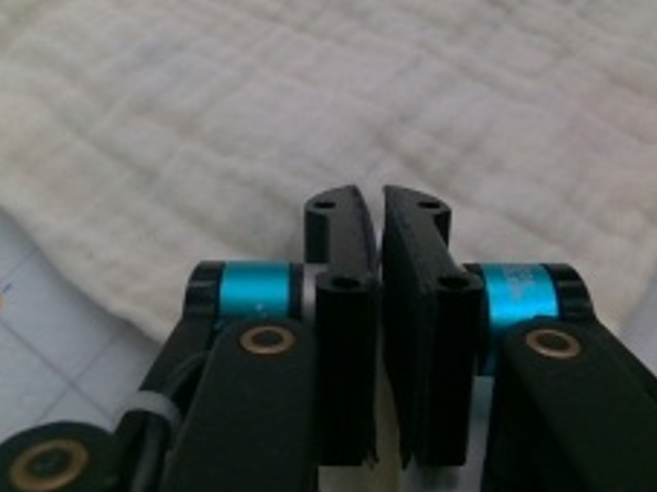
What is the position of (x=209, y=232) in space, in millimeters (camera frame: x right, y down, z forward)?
(-23, -3, 120)

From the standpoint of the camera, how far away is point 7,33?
13.9 centimetres

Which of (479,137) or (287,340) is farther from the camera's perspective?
(479,137)

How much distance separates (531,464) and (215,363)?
0.112 ft

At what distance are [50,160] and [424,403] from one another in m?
0.090

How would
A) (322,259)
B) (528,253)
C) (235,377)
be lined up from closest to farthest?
(235,377) < (322,259) < (528,253)

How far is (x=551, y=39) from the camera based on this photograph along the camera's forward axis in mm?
148

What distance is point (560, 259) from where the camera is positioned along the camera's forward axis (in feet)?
0.400

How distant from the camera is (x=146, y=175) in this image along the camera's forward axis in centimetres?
12.5

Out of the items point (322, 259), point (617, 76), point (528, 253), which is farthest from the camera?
point (617, 76)

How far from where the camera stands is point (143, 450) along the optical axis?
0.061m

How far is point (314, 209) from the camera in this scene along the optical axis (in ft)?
0.308

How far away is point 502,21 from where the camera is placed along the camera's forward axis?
0.491 feet

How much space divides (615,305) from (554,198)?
2.4cm

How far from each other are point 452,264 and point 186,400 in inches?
1.43

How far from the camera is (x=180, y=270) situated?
0.116m

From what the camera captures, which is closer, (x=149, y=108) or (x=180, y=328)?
(x=180, y=328)

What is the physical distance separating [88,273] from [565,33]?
12.1 centimetres

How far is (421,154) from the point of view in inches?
5.15

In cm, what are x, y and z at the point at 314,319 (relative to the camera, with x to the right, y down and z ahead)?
(-0.2, 0.9, 8.0)

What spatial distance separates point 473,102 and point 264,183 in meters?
0.050

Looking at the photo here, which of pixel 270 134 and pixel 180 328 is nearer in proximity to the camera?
pixel 180 328

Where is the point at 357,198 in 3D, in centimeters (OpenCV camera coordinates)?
(0.4, -0.8, 9.8)
